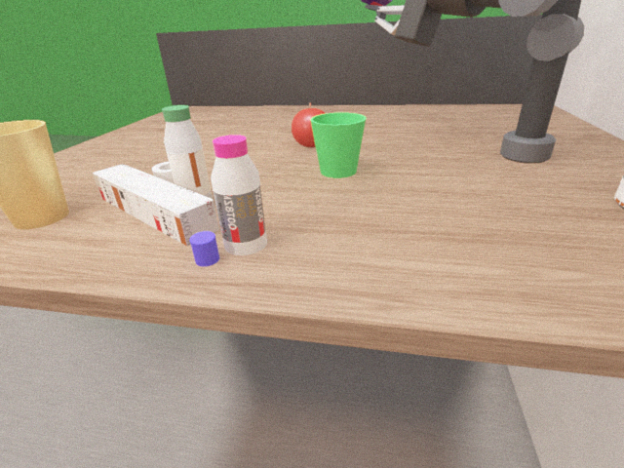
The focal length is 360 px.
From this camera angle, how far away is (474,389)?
1.034m

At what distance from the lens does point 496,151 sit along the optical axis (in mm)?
603

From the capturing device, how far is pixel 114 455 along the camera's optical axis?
91.3cm

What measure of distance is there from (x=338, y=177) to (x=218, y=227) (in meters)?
0.206

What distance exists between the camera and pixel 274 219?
42.1cm

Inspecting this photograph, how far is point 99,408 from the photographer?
3.387 ft

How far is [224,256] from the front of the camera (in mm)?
356

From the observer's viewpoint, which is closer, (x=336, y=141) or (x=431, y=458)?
(x=336, y=141)

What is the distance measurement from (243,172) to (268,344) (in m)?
0.995

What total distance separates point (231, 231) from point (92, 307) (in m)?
0.142

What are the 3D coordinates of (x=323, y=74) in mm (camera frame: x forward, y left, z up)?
(976, -31, 436)

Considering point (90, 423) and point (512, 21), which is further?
point (90, 423)

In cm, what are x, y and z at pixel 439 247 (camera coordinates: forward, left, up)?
(35.5, -12.7, -1.3)

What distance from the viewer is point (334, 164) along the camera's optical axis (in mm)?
513

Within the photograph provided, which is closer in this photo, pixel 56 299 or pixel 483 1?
pixel 56 299

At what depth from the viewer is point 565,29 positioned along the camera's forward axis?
0.458 meters

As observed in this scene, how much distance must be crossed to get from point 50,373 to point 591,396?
1.454m
